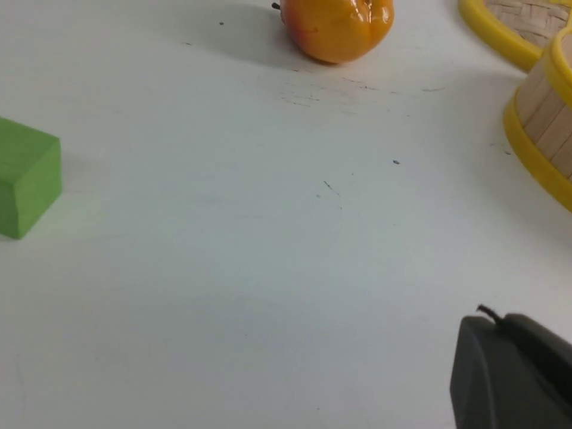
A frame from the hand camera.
camera-to-spot at pixel 420,314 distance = 11 inches.
nearer of the spot at pixel 499,102 and the spot at pixel 40,32 = The spot at pixel 40,32.
estimated 3D distance, the spot at pixel 420,314 to the spot at pixel 37,227 = 7 inches.
